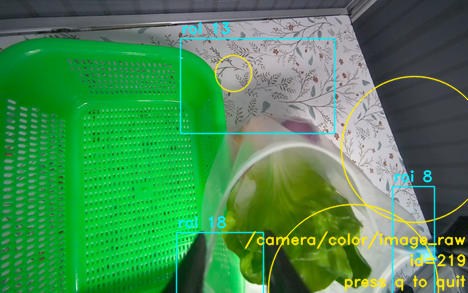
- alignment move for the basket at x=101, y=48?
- 16.8 centimeters left and 9.9 centimeters up, roughly.
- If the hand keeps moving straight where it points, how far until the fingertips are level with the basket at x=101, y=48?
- 18.3 centimeters in the pointing direction.
